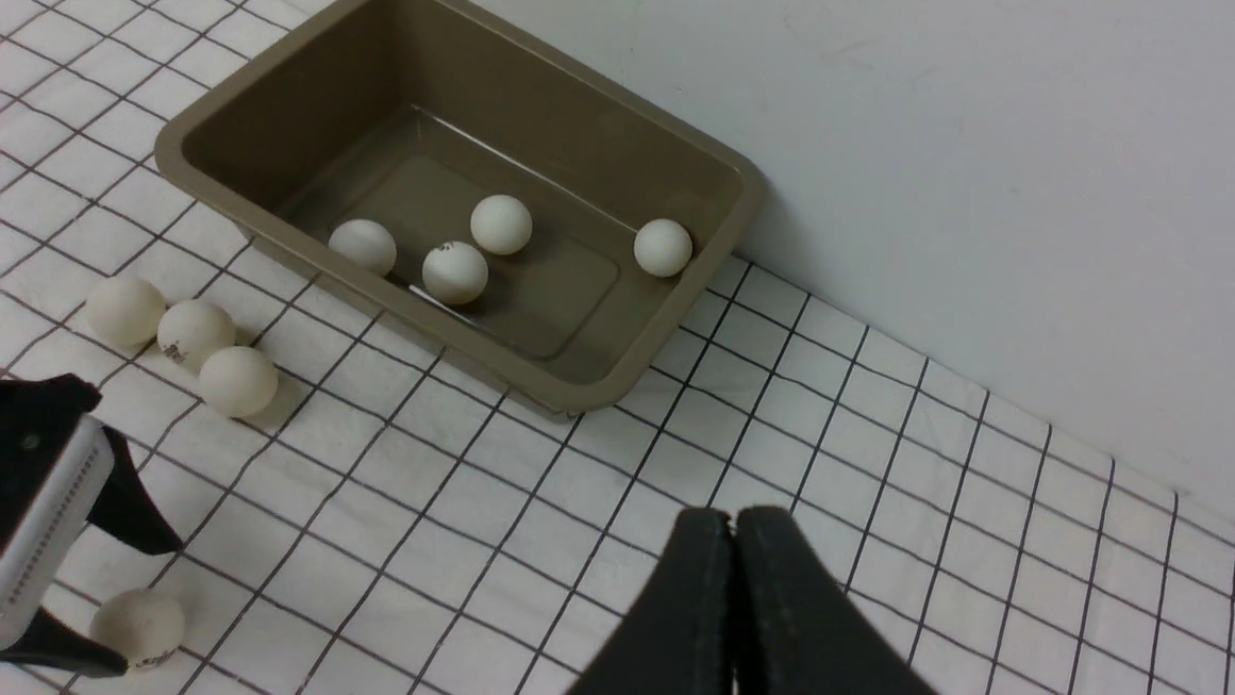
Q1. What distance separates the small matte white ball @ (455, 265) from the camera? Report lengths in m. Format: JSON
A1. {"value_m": 0.599}

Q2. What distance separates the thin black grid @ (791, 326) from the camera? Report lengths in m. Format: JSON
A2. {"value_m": 0.680}

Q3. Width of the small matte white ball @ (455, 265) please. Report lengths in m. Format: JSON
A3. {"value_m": 0.039}

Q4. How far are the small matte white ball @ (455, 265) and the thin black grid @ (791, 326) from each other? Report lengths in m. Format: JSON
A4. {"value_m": 0.234}

